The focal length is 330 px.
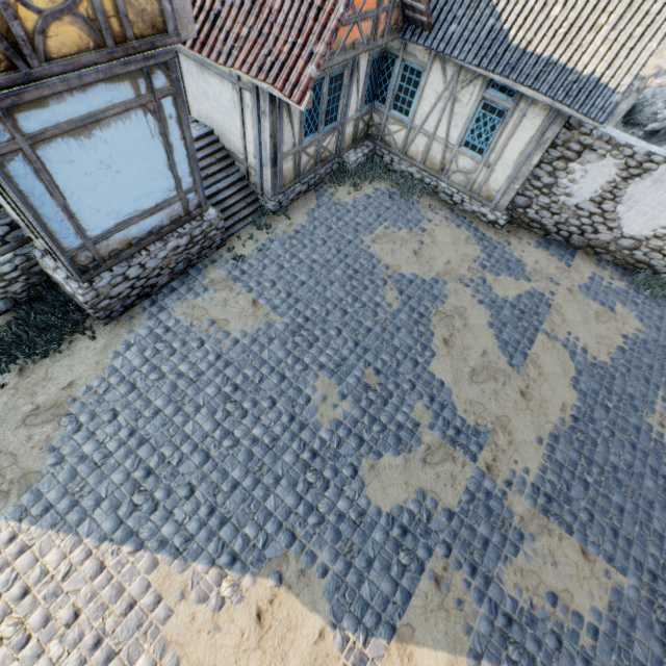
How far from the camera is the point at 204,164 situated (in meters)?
8.29

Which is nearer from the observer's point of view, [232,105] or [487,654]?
[487,654]

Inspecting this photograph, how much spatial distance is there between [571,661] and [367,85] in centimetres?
1309

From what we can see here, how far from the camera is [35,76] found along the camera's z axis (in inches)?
161

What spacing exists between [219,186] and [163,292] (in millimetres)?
3140

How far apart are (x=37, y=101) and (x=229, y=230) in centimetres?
455

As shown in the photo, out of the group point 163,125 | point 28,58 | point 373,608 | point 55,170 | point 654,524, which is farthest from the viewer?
point 654,524

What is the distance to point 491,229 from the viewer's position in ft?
33.7

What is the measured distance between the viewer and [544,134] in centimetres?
828

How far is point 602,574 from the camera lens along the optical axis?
229 inches

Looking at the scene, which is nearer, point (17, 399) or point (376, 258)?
point (17, 399)

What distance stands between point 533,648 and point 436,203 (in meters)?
10.5

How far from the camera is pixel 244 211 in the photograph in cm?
888

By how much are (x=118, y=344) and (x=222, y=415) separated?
2.64 meters

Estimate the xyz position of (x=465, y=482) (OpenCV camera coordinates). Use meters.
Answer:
(2.51, 2.82, 6.29)

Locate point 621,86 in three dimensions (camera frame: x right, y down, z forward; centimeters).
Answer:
(604, -515, 697)

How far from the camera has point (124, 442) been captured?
19.1ft

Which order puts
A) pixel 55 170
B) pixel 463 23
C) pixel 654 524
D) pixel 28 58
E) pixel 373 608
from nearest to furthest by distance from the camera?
pixel 28 58
pixel 55 170
pixel 373 608
pixel 654 524
pixel 463 23

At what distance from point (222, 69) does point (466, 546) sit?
34.4ft

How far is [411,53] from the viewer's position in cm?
881

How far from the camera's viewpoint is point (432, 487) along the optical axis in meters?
6.16

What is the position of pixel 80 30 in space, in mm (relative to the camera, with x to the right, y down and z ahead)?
(-3191, -3823, 4211)
